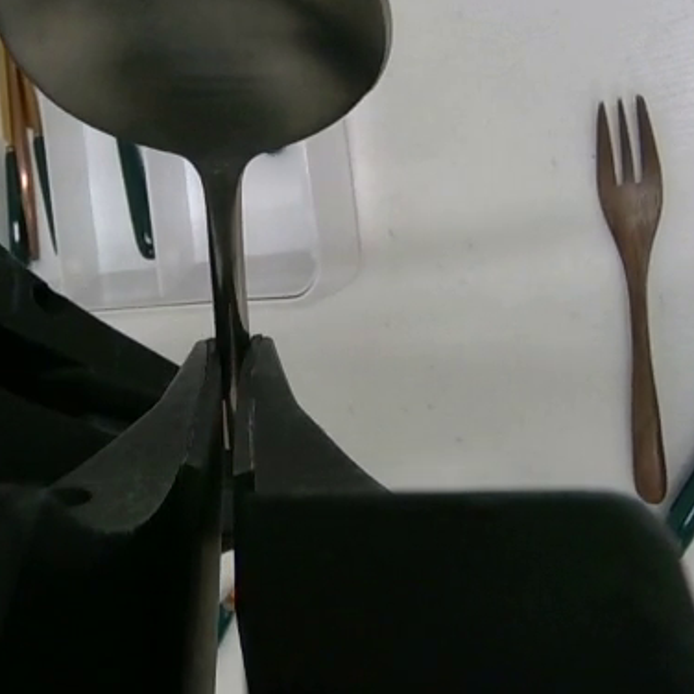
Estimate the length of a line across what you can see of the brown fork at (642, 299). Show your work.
True size: about 16.0 cm
Opposite edges: (620, 102), (664, 495)
Size in pixels = sqrt((664 - 620)^2 + (495 - 102)^2) = 395 px
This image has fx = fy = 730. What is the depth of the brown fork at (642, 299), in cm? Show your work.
Depth = focal length * true size / size in pixels = 730 * 16.0 / 395 = 29.6 cm
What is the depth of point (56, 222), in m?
0.473
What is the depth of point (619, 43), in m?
0.293
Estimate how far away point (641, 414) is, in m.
0.296
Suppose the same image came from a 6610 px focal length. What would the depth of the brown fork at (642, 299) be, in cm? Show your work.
Depth = focal length * true size / size in pixels = 6610 * 16.0 / 395 = 267.7 cm
